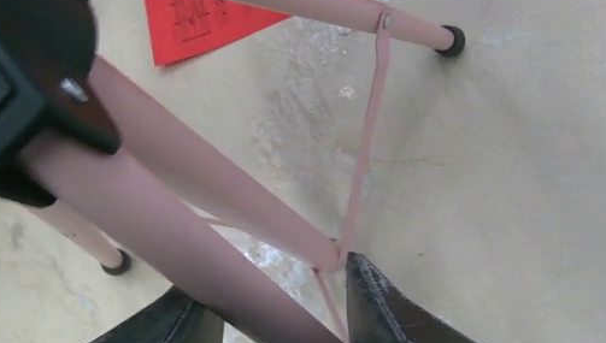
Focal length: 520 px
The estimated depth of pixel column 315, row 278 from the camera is 33.8 cm.
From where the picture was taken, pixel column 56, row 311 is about 38.7 cm away.
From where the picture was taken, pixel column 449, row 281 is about 31.7 cm away.
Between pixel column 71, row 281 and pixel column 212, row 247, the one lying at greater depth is pixel column 71, row 281.
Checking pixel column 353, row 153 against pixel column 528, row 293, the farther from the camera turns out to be pixel column 353, row 153.
